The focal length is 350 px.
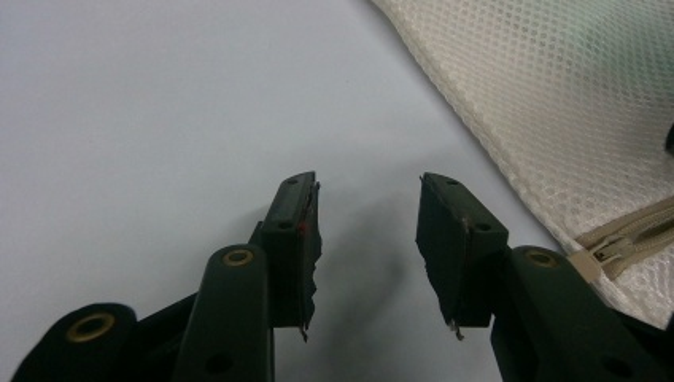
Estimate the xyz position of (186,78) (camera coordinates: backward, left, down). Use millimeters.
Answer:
(-158, 69, -52)

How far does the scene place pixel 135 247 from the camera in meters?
0.121

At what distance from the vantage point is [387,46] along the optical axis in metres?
0.167

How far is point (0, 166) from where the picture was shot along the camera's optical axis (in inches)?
5.33

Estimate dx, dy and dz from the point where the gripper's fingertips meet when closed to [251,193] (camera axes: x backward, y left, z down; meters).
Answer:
(-0.018, 0.042, -0.007)

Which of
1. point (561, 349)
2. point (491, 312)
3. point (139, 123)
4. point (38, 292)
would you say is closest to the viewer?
point (561, 349)

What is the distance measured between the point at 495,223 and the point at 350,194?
65mm

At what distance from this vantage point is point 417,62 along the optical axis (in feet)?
0.532

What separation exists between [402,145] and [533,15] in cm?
10.0

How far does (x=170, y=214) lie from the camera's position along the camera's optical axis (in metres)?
0.127

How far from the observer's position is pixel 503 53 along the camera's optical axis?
0.157 meters

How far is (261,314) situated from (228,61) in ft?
0.459

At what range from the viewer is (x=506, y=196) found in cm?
13.1

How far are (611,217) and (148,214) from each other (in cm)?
16.7

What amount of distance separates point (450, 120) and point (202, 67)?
11.6 centimetres

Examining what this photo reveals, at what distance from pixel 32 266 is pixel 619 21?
271mm

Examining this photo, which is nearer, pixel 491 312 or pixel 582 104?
pixel 491 312

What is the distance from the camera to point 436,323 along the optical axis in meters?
0.110

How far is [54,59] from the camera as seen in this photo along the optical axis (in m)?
0.162

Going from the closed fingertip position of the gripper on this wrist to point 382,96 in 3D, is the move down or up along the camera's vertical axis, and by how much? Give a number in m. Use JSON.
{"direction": "up", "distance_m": 0.050}

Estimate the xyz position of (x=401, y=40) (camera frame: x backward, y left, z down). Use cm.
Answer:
(-16.9, -3.2, -7.4)

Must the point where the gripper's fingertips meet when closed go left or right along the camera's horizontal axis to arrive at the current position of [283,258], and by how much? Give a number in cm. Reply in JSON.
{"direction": "left", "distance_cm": 2.1}

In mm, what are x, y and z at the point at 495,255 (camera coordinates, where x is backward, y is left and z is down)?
(-72, -33, 13)

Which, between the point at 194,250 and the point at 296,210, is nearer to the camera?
the point at 296,210

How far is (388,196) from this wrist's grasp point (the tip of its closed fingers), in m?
0.021

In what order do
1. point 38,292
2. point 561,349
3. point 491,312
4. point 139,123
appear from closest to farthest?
point 561,349 < point 491,312 < point 38,292 < point 139,123

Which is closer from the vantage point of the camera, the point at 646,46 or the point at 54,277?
the point at 54,277
